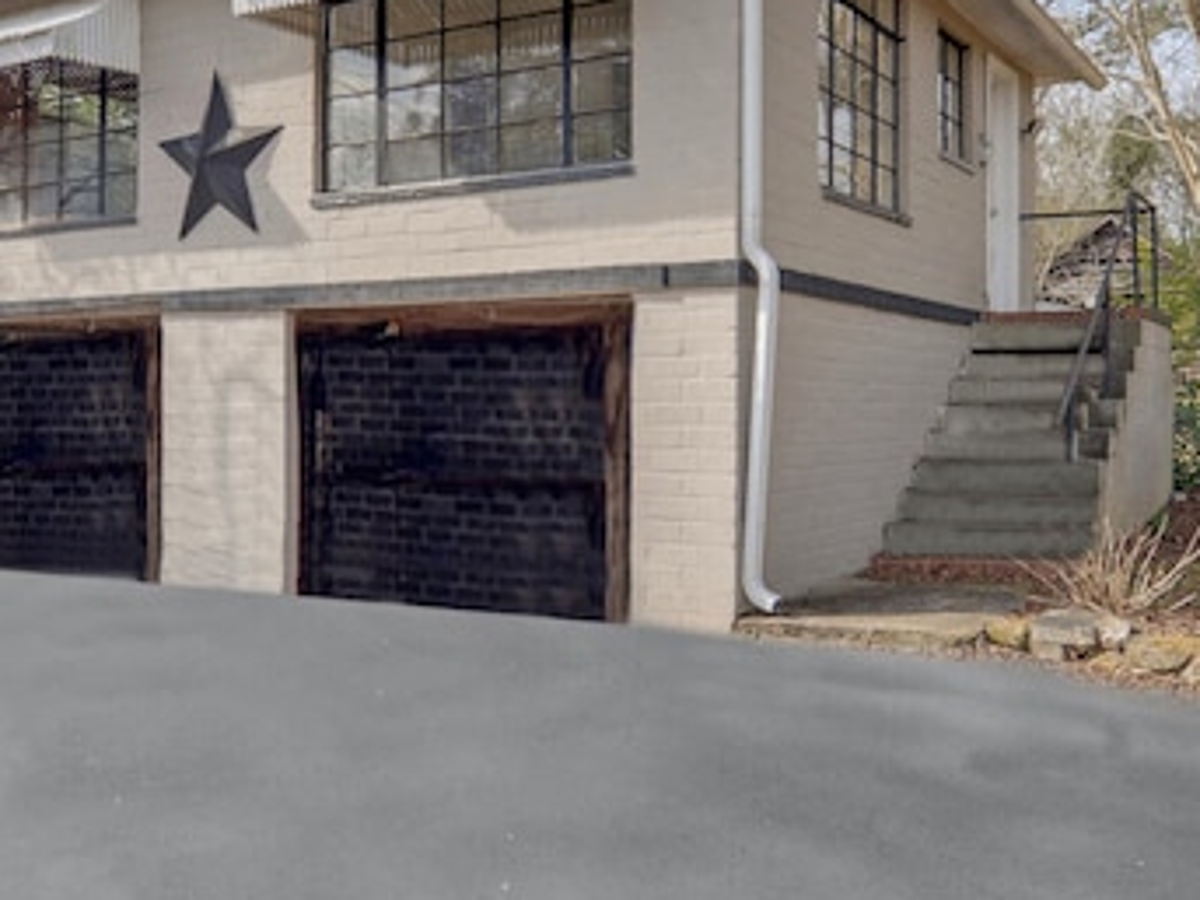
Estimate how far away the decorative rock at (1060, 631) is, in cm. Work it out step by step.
Edge pixels: (1027, 634), (1099, 634)
Real size ≈ 36.5 cm
Apparent size = 1099 − 1027 = 72 px
Focal length ≈ 1450 px
Depth = focal length × real size ÷ apparent size = 1450 × 36.5 ÷ 72 = 735.1 cm
